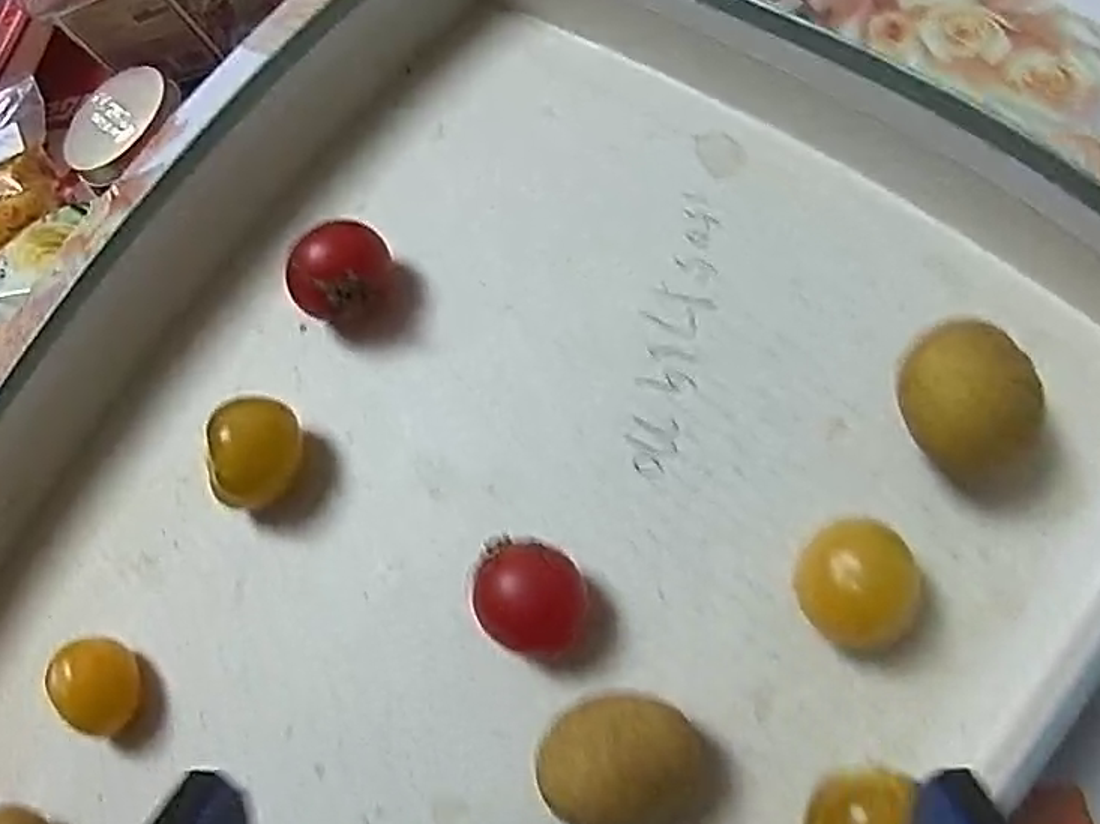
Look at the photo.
Input: Does the red tomato at pixel 336,272 fit in 1 cm of space side to side?
Output: Nope
Input: Any idea how far the red tomato at pixel 336,272 is from the white tray at pixel 619,171 in centimeters?
Output: 6.6
Input: Range to the red tomato at pixel 336,272 in centimeters?
Output: 18.0
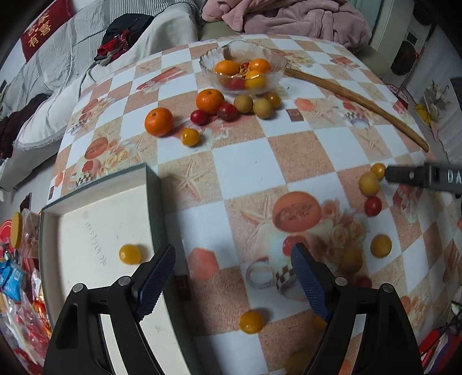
Input: Does the yellow cherry tomato at pixel 190,136 fit in 4 cm of space side to side?
Output: Yep
Input: Any idea how far the tan fruit at pixel 242,102 is from the small yellow fruit at pixel 369,186 in centimeters?
Output: 17.7
Input: Range to the yellow cherry tomato at pixel 190,136 in centimeters?
Output: 18.6
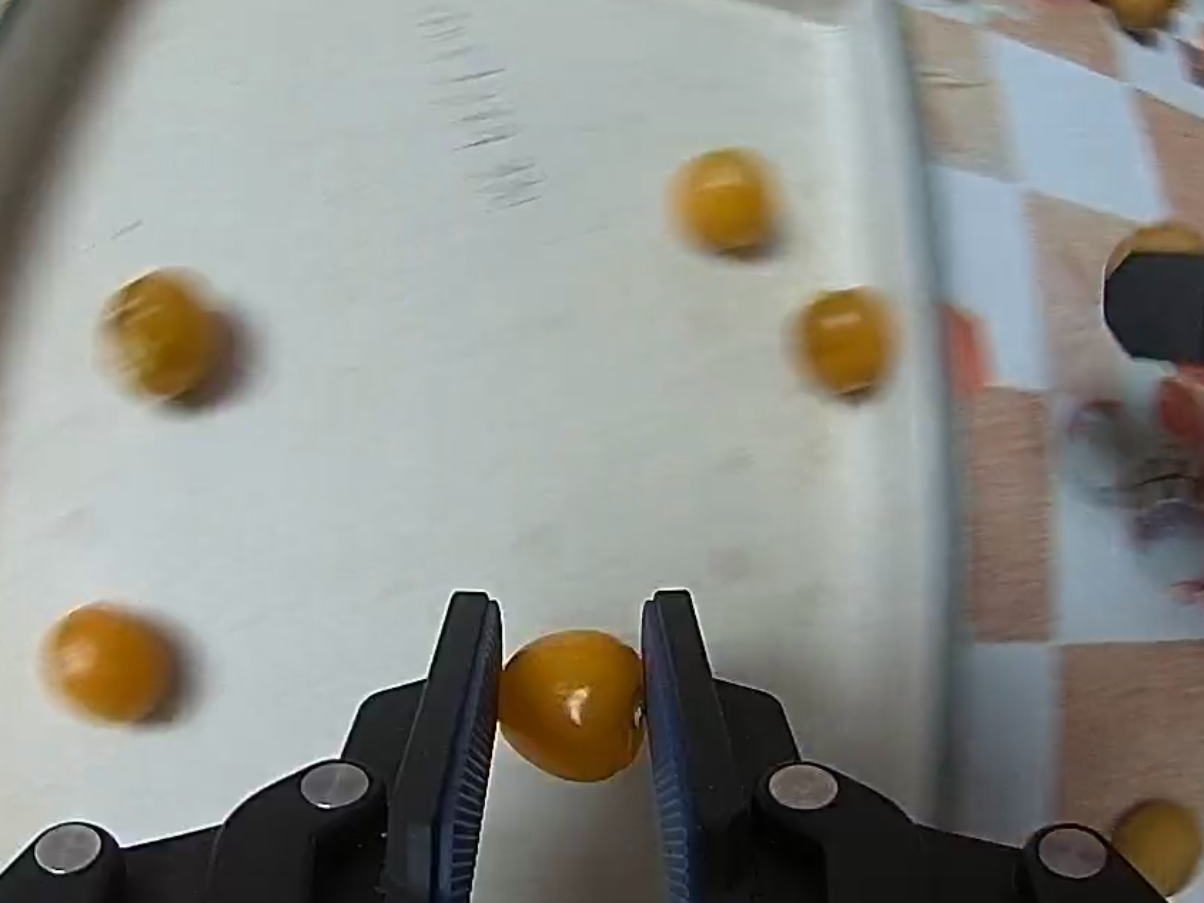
Input: Any idea how far the yellow cherry tomato at pixel 567,688 is from the small yellow fruit at pixel 725,211 in centimeters?
Output: 11.0
Input: Range to the small yellow fruit at pixel 725,211 in centimeters?
Output: 18.2
